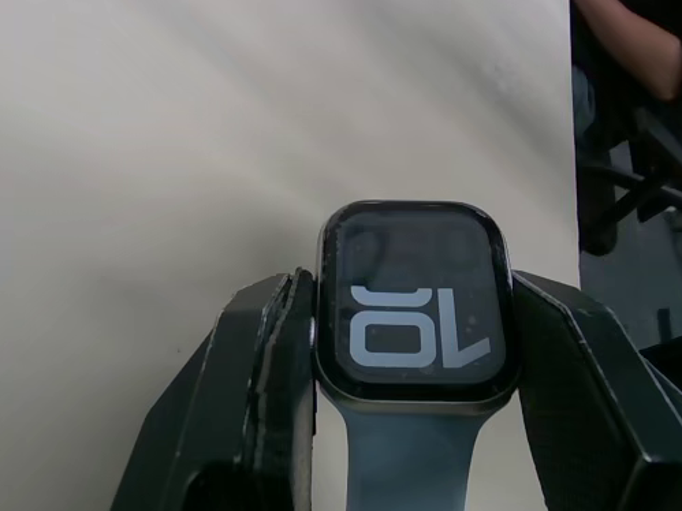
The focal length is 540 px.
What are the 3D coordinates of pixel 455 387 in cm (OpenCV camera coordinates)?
(1.8, 2.0, 8.2)

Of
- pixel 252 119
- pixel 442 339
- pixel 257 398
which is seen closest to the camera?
pixel 257 398

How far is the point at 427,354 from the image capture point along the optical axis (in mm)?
85

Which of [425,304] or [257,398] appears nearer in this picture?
[257,398]

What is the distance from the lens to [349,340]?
8.6 centimetres

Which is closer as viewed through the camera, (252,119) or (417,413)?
(417,413)

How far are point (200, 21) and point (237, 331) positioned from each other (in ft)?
0.40

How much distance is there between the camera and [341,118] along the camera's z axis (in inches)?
6.96

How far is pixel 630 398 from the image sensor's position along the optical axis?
0.06m

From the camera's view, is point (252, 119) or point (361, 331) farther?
point (252, 119)

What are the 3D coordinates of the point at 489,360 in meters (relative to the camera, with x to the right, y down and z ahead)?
(0.024, 0.016, 0.084)

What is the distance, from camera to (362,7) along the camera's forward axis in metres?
0.21

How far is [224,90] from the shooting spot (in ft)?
0.51

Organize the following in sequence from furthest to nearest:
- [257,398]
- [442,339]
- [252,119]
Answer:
[252,119] > [442,339] > [257,398]

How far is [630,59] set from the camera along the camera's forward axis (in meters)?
0.86

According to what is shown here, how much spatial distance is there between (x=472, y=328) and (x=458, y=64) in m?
0.18

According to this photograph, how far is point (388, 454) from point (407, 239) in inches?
1.47

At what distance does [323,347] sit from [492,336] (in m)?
0.03

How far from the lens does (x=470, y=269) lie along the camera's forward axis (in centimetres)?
9.4

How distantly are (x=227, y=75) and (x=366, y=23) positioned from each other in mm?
77

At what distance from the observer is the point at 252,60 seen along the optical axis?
0.542 ft

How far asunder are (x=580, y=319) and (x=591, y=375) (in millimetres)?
11

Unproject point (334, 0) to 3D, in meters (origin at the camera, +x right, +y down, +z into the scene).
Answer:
(-0.003, -0.096, 0.202)
